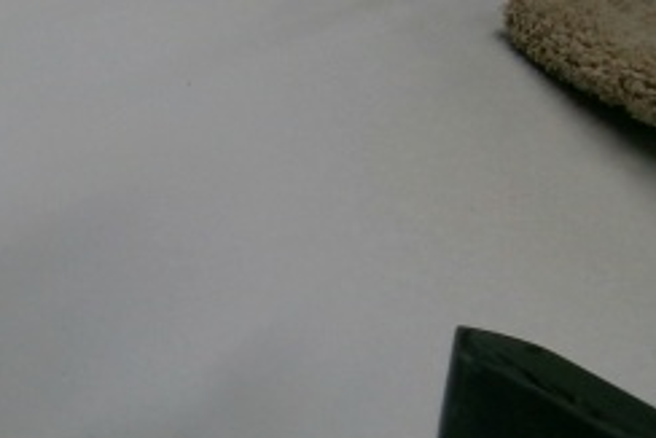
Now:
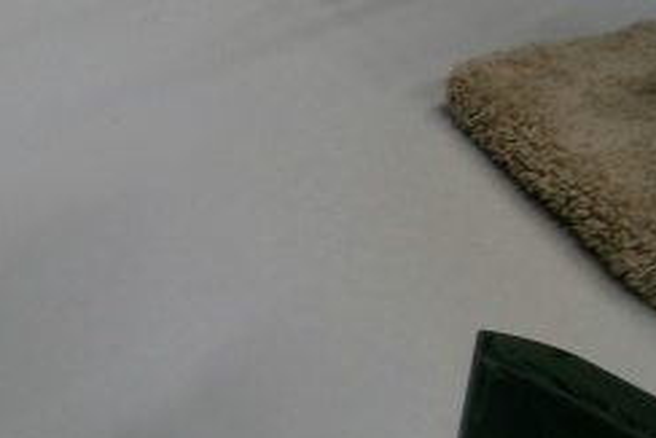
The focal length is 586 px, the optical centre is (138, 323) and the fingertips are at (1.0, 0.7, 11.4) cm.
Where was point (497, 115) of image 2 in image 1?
[552, 26]
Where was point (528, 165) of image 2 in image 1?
[581, 61]
